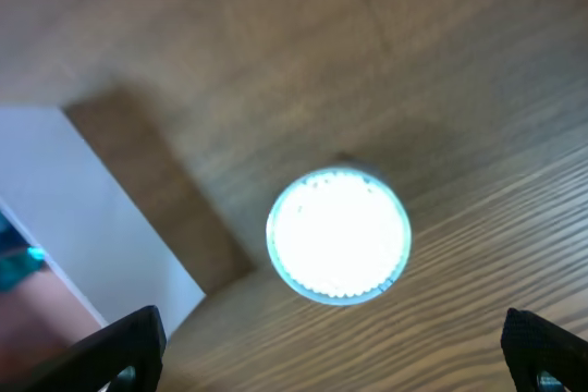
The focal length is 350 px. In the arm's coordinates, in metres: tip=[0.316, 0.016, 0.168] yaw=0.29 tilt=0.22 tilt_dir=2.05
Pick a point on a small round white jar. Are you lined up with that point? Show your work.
Small round white jar: at (339, 234)
Spot straight below the gripper: (350, 219)
Error right in the image ≈ -0.006 m
Error up in the image ≈ -0.009 m
Image right, in the arm's axes = (cos(yaw), sin(yaw)) = (cos(0.29), sin(0.29)) = (0.958, 0.286)
Image up, in the arm's axes = (-sin(yaw), cos(yaw)) = (-0.286, 0.958)
Move = error right * image right + error up * image up = -0.006 * (0.958, 0.286) + (-0.009) * (-0.286, 0.958) = (-0.003, -0.010) m
Target = tip + move = (0.316, 0.016) + (-0.003, -0.010) = (0.313, 0.006) m
Distance to move = sqrt((-0.003)^2 + (-0.010)^2) = 0.010 m
Lined up (within 0.02 m)? 0.010 < 0.02, so yes
